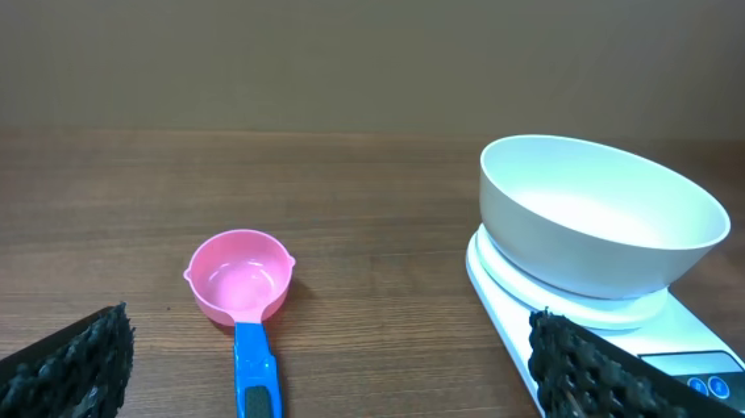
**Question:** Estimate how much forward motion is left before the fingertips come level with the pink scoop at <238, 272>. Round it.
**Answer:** 21 centimetres

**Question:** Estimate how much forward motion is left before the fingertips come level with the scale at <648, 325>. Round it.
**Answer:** 16 centimetres

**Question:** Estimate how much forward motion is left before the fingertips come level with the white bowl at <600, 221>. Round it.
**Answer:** 25 centimetres

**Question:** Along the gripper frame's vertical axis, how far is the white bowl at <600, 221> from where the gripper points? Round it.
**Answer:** 12 centimetres down

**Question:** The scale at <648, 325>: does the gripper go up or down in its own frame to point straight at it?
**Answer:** Down

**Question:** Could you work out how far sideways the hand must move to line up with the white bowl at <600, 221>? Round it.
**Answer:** 23 centimetres right

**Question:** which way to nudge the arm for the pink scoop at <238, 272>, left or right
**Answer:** Left

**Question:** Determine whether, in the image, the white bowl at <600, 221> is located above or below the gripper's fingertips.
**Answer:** Above

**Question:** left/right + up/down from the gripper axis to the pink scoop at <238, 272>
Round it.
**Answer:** 8 centimetres left, then 14 centimetres down

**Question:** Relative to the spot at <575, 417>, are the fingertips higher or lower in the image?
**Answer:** Higher

